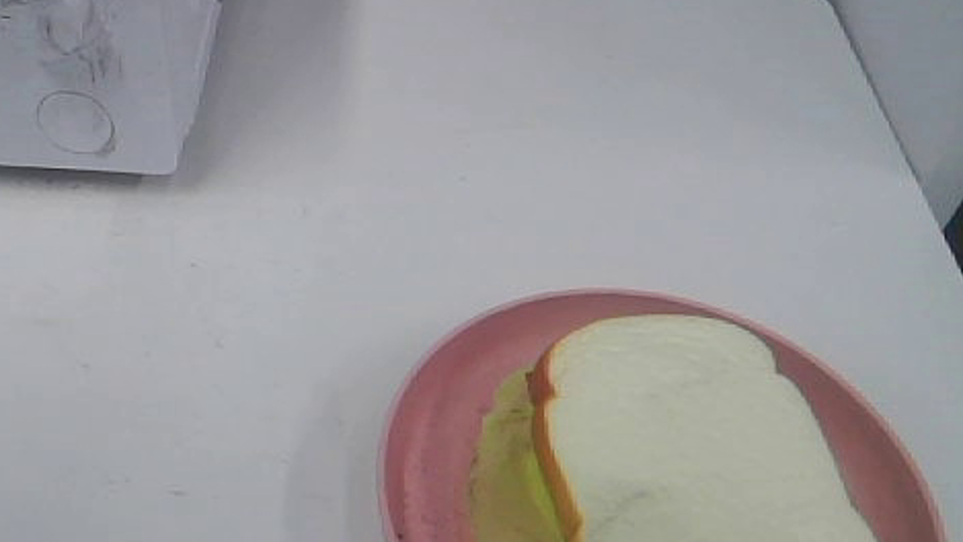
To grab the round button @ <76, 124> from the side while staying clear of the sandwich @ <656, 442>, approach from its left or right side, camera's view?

Left.

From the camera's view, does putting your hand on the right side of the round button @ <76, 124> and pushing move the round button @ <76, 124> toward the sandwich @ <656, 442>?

No.

